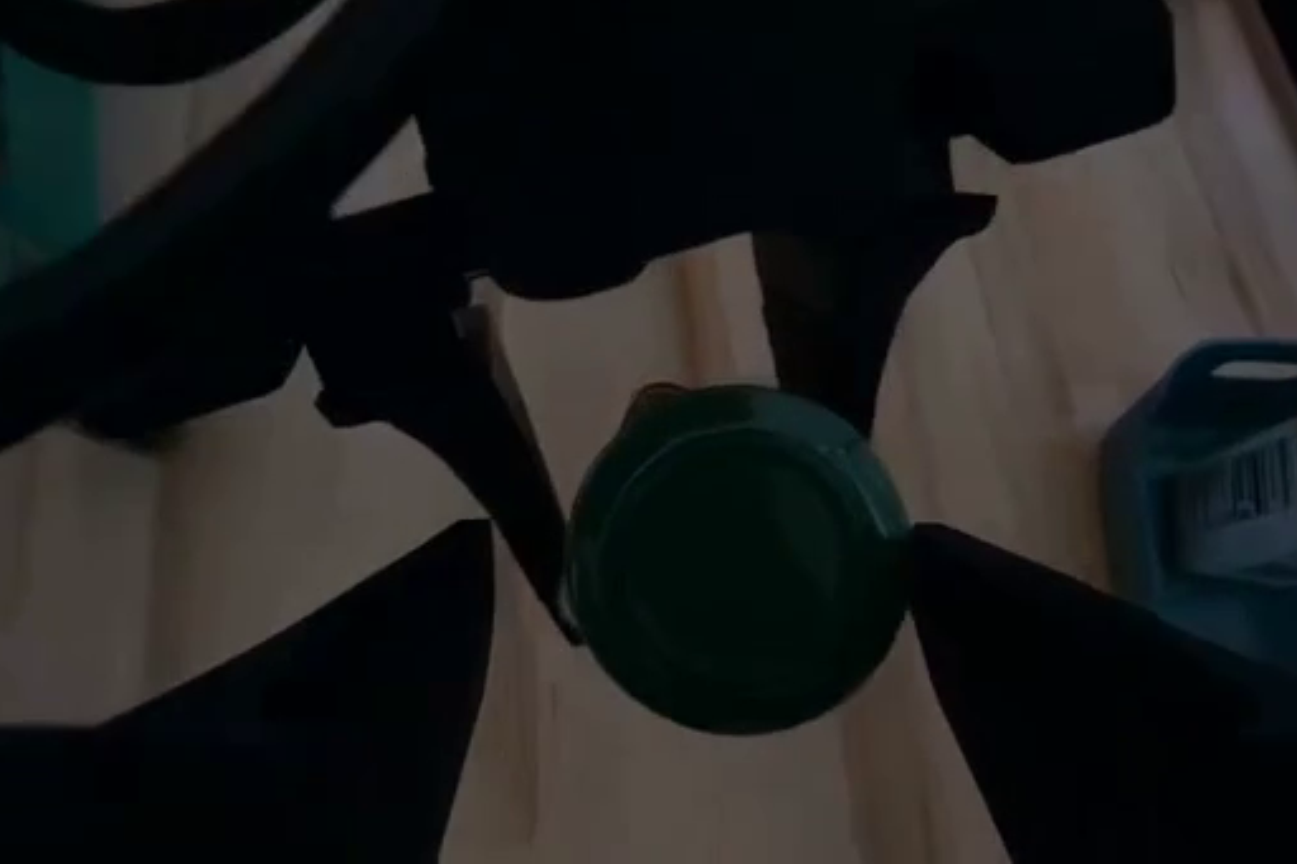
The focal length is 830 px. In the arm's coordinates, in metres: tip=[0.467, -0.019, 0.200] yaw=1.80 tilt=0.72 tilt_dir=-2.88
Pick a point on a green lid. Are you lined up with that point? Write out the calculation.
Green lid: pixel (738, 556)
Where the gripper would land, going straight down: (716, 555)
Error right in the picture ≈ 0.003 m
Error up in the picture ≈ -0.002 m
Picture right, in the arm's axes = (cos(yaw), sin(yaw)) = (cos(1.80), sin(1.80)) = (-0.227, 0.974)
Picture up, in the arm's axes = (-sin(yaw), cos(yaw)) = (-0.974, -0.227)
Move = error right * picture right + error up * picture up = 0.003 * (-0.227, 0.974) + (-0.002) * (-0.974, -0.227) = (0.001, 0.003) m
Goal = tip + move = (0.467, -0.019) + (0.001, 0.003) = (0.468, -0.016) m
Distance to move = sqrt(0.001^2 + 0.003^2) = 0.003 m
Lined up (within 0.02 m)? 0.003 < 0.02, so yes
